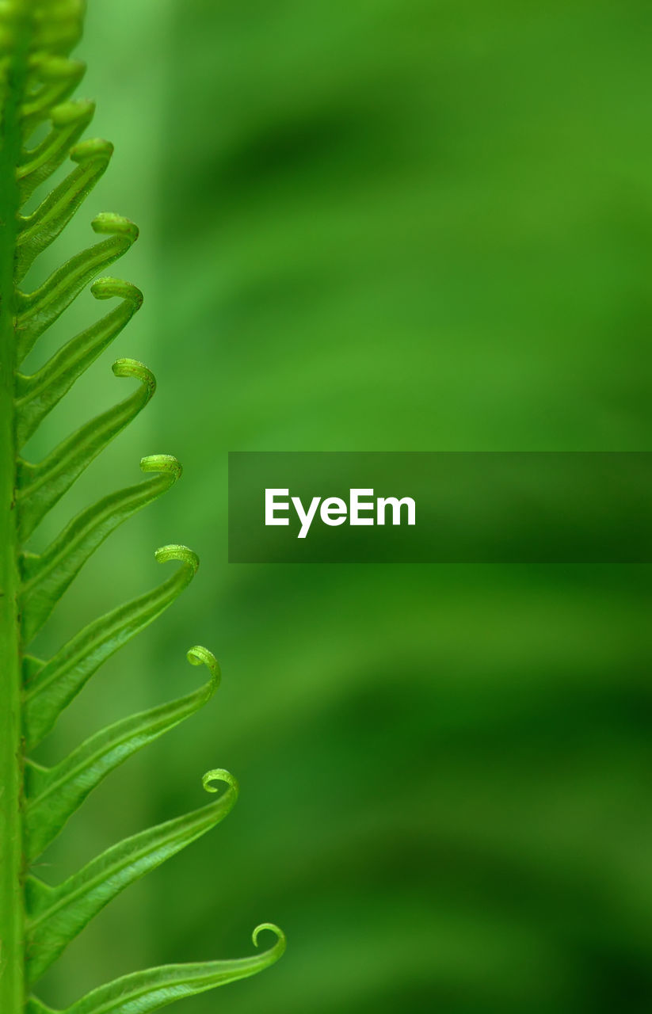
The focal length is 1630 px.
Q1. Find the distance between the narrow green leaflet at pixel (101,760) and the camera. Report lengths in millimetres. Reply in plain English.
A1. 184 millimeters, roughly.

Q2. Which is closer to where the photo was taken from, pixel (135,855) or pixel (42,27)? Reply in plain English.
A2. It's pixel (42,27).

Q3. Please report the distance between the lens and pixel (465,728). Report lengths in millimetres. Reply in plain English.
A3. 276 millimeters, roughly.

Q4. Checking: how far is pixel (10,65) from my camera right now in millimetres? Reply in plain English.
A4. That's 160 millimeters.

